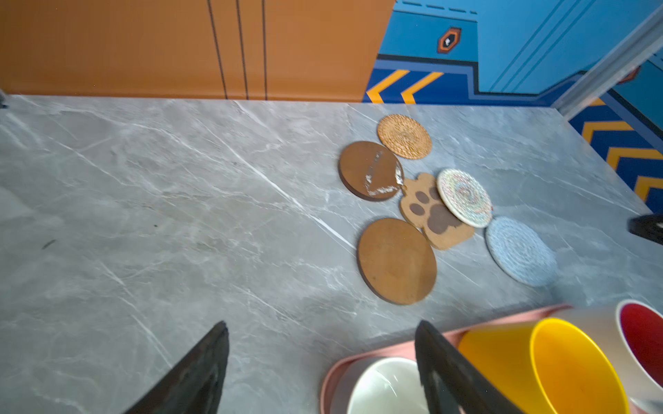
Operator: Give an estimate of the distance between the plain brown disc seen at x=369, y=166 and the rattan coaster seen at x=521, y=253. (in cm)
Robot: approximately 26.7cm
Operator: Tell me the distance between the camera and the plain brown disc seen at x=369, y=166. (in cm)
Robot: approximately 37.9cm
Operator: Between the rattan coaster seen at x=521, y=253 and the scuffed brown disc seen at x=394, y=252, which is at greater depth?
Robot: the rattan coaster
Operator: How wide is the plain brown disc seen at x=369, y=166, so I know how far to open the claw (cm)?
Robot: approximately 10.8cm
